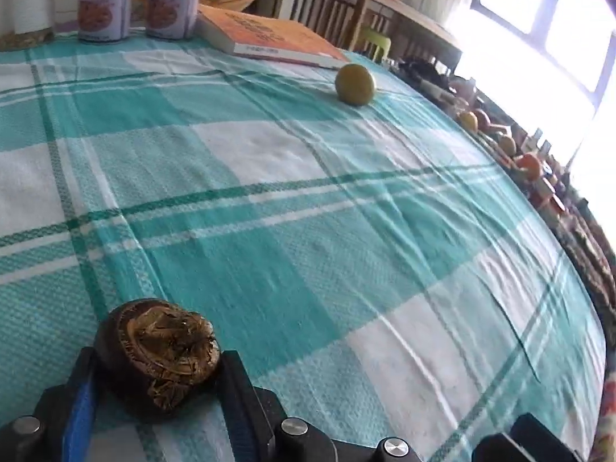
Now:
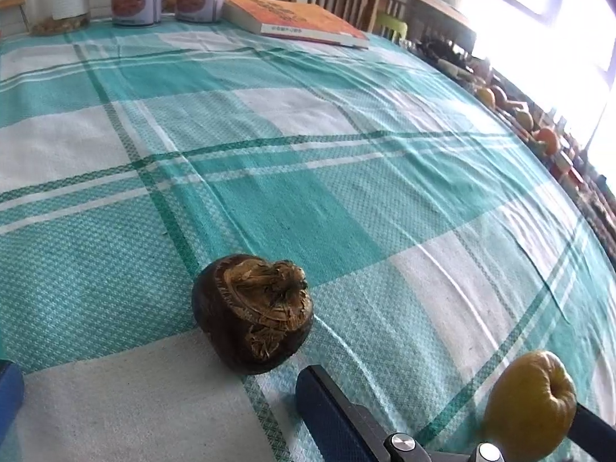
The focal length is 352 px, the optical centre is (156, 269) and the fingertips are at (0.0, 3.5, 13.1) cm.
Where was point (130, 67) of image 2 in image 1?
[85, 95]
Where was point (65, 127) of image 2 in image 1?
[3, 171]
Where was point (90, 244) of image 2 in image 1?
[11, 326]
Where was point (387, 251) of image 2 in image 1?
[343, 328]
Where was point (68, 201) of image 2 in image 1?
out of view
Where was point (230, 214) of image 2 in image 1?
[166, 290]
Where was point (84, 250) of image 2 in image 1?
[5, 332]
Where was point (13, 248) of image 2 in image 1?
out of view
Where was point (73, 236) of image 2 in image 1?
out of view
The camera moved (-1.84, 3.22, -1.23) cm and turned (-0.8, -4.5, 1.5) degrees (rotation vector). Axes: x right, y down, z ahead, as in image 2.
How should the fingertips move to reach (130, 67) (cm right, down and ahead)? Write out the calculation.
Match in image 1: (85, 95)
Lens distortion: too large to triangulate
Depth by eye ≈ 26.7 cm
Right of the camera ≈ -2.3 cm
Down from the camera ≈ -17.3 cm
Offset = (right, down, depth) - fingertips = (-2.3, -17.3, 26.7) - (0.0, 3.5, 13.1) = (-2.3, -20.8, 13.6) cm
Between the fingers? no
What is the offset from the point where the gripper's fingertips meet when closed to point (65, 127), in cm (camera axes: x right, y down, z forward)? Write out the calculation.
Match in image 1: (3, 171)
Lens distortion: too large to triangulate
Depth by eye ≈ 20.6 cm
Right of the camera ≈ -5.8 cm
Down from the camera ≈ -9.0 cm
Offset = (right, down, depth) - fingertips = (-5.8, -9.0, 20.6) - (0.0, 3.5, 13.1) = (-5.8, -12.5, 7.5) cm
Between the fingers? no
